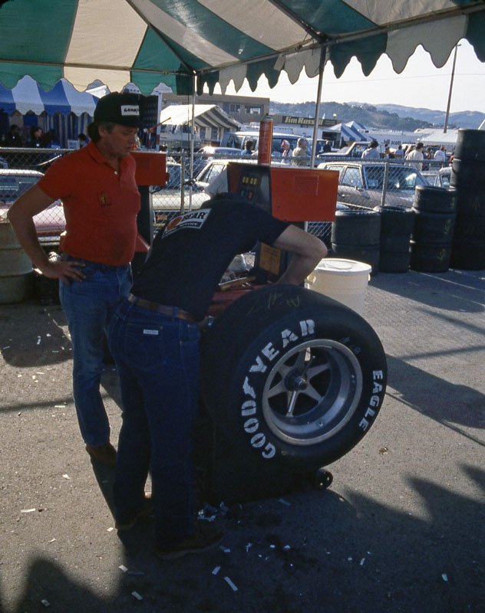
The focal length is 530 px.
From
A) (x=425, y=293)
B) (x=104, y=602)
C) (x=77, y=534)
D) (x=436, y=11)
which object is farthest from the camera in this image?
(x=425, y=293)

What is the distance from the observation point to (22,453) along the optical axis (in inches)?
136

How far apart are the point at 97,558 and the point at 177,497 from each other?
21.4 inches

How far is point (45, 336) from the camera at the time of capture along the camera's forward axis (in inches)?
221

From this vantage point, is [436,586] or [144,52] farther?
[144,52]

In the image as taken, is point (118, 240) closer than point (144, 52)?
Yes

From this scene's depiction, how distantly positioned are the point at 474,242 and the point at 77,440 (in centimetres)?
803

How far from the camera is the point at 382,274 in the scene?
29.5 feet

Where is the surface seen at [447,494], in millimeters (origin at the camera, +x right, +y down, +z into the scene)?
(1260, 1161, 3236)

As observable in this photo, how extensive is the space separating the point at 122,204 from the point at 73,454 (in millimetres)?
1703

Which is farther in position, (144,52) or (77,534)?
(144,52)

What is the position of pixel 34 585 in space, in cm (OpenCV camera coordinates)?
(-96, 129, 243)

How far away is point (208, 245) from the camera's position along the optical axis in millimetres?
2266

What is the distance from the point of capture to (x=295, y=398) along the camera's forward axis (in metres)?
2.74

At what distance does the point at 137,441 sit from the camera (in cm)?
262

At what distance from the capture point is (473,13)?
3.21 m

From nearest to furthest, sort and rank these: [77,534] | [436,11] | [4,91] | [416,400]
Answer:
[77,534] → [436,11] → [416,400] → [4,91]

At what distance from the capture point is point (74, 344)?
3.11 meters

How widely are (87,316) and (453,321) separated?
5.15 meters

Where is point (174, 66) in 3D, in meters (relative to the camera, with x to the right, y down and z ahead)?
(-0.86, -3.03, 6.61)

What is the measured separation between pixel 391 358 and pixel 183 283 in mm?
3649

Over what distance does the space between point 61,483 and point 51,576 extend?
75 centimetres

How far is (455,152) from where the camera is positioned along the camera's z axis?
370 inches
